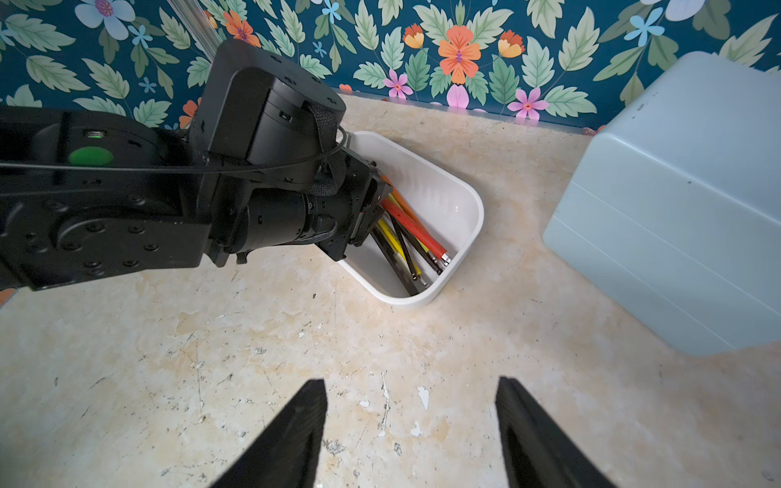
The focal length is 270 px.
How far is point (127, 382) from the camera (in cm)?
34.5
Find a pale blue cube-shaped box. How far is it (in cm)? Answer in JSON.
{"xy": [665, 224], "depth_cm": 20.6}
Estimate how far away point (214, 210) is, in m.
0.152
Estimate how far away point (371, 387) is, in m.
0.298
